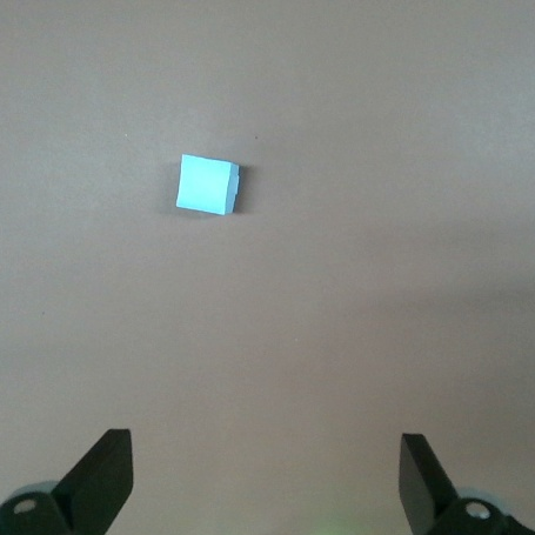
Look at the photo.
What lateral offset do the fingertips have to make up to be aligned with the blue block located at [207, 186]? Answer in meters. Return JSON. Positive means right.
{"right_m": -0.092}

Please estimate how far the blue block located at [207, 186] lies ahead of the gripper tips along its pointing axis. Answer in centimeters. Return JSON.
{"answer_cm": 38.0}

